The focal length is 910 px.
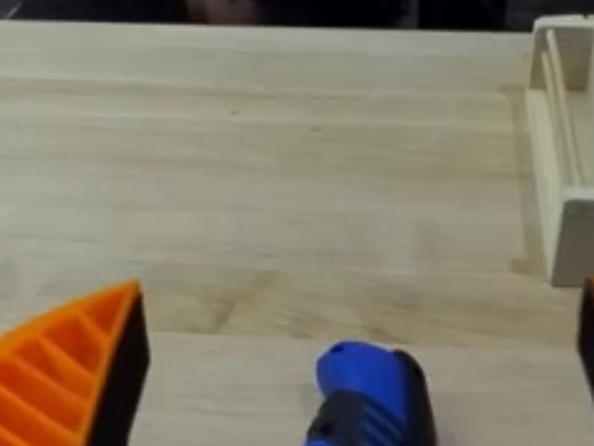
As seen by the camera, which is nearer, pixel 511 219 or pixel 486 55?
pixel 511 219

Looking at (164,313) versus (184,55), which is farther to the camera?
(184,55)

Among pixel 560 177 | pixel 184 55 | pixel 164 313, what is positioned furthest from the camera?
pixel 184 55

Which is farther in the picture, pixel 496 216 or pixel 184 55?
pixel 184 55

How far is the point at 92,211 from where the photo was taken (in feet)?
1.593

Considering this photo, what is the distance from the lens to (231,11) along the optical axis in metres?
1.011

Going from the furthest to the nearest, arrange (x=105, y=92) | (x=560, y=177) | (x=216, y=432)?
(x=105, y=92) > (x=560, y=177) > (x=216, y=432)

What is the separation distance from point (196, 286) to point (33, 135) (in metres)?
0.179

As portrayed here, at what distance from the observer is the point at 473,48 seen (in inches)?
24.38

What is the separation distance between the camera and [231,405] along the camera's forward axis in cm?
37.4

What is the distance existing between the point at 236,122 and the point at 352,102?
74 millimetres

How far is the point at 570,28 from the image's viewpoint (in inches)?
20.70

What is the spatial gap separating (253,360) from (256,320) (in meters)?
0.025

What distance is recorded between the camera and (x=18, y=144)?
54.1 centimetres

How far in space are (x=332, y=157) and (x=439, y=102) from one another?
0.294 ft

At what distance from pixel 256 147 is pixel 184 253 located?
103mm

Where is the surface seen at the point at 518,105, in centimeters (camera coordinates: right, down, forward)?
(13.7, -7.3, 55.7)

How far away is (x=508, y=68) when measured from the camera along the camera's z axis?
595mm

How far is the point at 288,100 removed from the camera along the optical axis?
0.572m

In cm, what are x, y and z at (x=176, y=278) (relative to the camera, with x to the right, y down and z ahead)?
(-5.7, 2.7, 44.0)

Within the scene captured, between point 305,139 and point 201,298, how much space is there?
0.145m

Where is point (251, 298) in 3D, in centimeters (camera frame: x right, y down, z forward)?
(-2.1, 3.6, 42.6)

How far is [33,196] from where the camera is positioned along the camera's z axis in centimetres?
49.8
